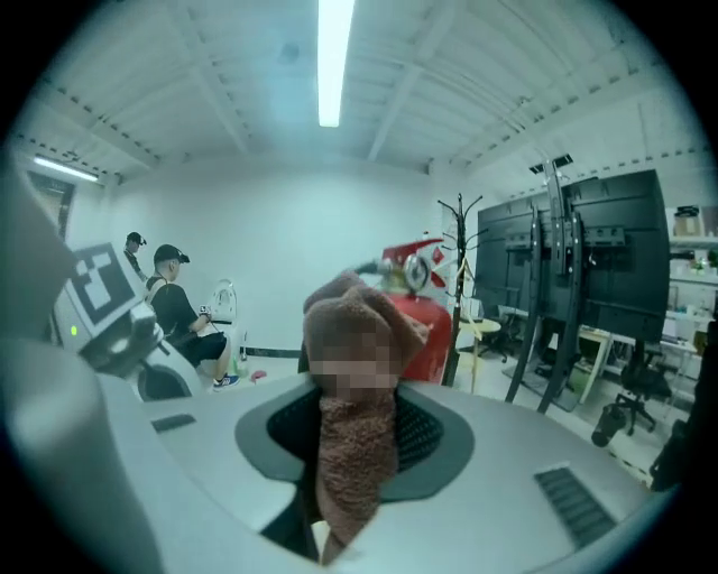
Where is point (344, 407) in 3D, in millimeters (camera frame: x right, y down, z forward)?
(-6, 58, 69)

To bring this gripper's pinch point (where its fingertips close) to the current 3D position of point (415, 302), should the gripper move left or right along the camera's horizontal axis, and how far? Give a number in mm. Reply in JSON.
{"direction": "right", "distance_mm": 61}

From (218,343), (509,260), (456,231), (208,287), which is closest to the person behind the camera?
(509,260)

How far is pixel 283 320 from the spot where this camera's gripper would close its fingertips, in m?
2.095

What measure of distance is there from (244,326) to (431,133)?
3.334 metres

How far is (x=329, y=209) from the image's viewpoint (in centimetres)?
195.1

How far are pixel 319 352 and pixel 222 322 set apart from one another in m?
2.321

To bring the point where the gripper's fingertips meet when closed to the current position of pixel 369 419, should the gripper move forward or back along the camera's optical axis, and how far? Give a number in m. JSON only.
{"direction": "back", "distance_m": 0.039}

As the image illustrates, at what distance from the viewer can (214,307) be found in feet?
5.584

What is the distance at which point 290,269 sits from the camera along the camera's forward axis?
1927mm

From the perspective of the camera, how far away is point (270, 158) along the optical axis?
5.764 ft

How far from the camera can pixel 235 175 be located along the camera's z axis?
168.7cm

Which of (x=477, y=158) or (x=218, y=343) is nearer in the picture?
(x=218, y=343)

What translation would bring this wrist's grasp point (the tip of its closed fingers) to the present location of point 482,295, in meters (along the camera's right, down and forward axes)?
(0.893, 0.026, 0.929)

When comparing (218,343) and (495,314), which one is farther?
(495,314)

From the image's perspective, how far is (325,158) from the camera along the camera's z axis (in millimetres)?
1888

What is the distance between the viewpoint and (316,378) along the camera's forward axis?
0.078 metres

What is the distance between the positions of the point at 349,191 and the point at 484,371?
2.841 meters

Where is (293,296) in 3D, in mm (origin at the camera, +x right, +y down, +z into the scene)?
(-771, 148, 1958)

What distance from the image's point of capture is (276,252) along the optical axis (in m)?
1.882

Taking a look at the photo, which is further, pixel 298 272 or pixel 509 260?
pixel 298 272

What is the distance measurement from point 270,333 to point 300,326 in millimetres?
387

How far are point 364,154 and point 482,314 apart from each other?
2892 millimetres

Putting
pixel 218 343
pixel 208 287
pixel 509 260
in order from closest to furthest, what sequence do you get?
pixel 509 260
pixel 218 343
pixel 208 287

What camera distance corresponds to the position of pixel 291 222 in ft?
6.179

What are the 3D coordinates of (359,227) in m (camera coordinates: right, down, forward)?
(0.025, -0.709, 2.032)

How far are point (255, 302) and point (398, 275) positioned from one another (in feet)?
7.046
